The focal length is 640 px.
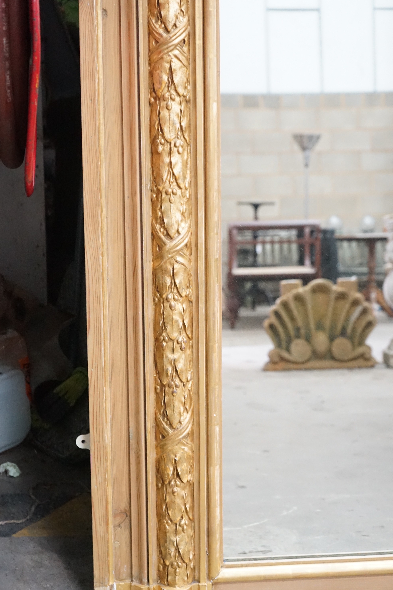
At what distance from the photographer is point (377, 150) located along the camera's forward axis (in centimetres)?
383

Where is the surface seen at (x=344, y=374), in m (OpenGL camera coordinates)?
(0.67, -0.36, -2.88)

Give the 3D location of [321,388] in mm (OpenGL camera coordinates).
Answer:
(575, -431, -2928)

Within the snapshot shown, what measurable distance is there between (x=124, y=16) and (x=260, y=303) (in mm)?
1300

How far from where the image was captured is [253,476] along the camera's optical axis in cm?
224

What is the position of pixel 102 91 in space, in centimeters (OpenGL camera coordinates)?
(-21, 45, -142)

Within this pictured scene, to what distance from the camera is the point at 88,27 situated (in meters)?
1.40

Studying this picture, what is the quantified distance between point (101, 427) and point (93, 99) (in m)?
0.75

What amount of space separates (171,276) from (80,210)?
1.56 m

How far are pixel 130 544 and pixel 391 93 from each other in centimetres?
289

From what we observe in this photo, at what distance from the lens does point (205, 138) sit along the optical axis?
144 cm

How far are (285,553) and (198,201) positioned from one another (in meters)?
0.94

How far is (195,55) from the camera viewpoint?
4.62 feet

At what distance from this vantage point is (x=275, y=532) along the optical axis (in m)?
1.81

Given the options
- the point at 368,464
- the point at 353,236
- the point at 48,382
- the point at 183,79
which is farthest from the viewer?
the point at 353,236

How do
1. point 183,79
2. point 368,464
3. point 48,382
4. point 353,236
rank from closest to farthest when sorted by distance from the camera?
point 183,79 < point 368,464 < point 48,382 < point 353,236

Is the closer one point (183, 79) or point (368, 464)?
point (183, 79)

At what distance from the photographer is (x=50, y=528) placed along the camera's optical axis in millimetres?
2031

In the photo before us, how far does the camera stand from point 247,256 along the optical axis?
2.46 meters

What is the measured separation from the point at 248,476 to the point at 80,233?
129cm

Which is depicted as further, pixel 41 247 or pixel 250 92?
pixel 41 247

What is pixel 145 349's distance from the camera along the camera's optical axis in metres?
1.49
